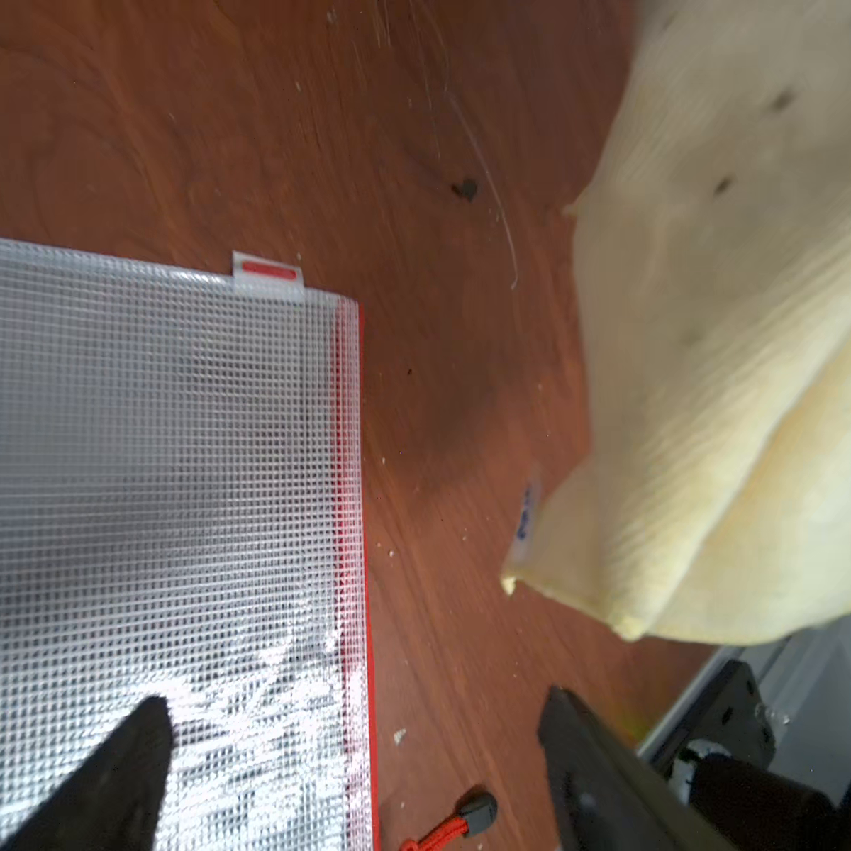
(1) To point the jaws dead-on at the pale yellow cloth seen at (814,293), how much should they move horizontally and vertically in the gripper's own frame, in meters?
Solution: Right 0.080 meters, then up 0.070 meters.
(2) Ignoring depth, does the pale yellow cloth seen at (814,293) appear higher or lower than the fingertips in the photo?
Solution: Higher.
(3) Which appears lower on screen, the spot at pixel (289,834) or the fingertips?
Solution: The spot at pixel (289,834).
